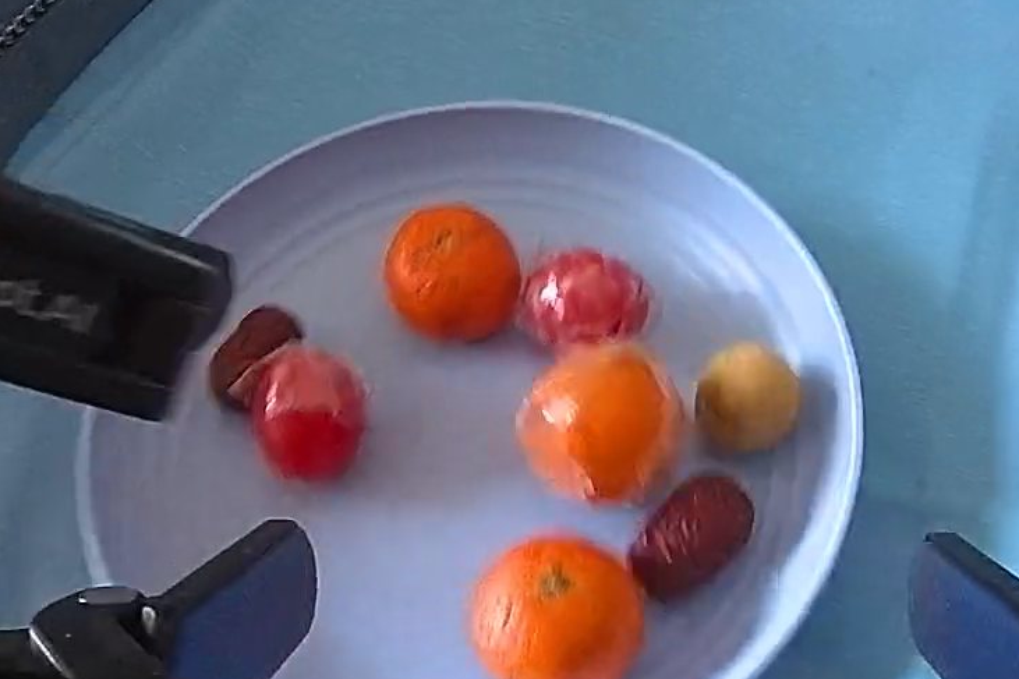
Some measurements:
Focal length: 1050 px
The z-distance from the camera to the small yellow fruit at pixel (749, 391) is 25.0 centimeters.
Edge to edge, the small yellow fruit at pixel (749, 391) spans 2.6 centimeters.
